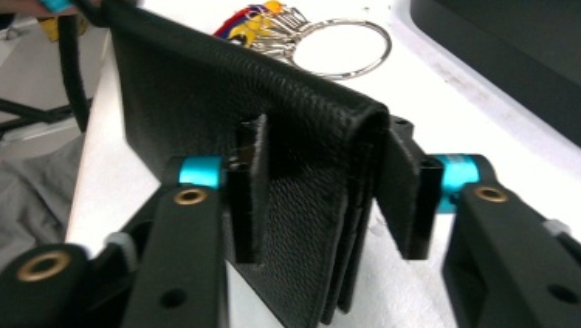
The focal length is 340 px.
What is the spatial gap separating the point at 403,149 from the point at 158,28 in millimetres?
123

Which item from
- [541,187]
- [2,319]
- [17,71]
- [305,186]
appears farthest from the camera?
[17,71]

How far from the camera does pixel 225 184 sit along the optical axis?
0.266 ft

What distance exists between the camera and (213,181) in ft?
0.269

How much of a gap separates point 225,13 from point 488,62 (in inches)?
10.49

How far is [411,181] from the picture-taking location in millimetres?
79

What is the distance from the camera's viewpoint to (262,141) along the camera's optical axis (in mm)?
90

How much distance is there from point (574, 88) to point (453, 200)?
138 millimetres

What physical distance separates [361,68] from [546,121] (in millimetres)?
120

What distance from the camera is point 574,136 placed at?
17.3 cm

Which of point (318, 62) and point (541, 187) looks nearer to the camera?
point (541, 187)

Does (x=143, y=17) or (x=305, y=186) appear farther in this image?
(x=143, y=17)

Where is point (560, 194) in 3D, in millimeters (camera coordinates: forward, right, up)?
(157, 128, -14)

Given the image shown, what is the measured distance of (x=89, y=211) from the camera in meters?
0.200

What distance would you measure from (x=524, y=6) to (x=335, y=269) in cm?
29.4

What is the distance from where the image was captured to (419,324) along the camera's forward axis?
13.1 centimetres

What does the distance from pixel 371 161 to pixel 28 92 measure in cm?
167.7

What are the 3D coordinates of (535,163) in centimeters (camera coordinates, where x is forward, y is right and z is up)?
(17.1, 12.6, 0.0)

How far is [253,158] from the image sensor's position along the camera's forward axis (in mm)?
81

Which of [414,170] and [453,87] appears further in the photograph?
[453,87]

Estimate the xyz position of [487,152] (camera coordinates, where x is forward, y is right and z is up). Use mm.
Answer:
(180, 107, 6)

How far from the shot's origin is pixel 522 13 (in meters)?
0.266

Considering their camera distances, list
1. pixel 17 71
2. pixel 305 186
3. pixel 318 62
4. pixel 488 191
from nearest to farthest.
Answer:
pixel 488 191, pixel 305 186, pixel 318 62, pixel 17 71
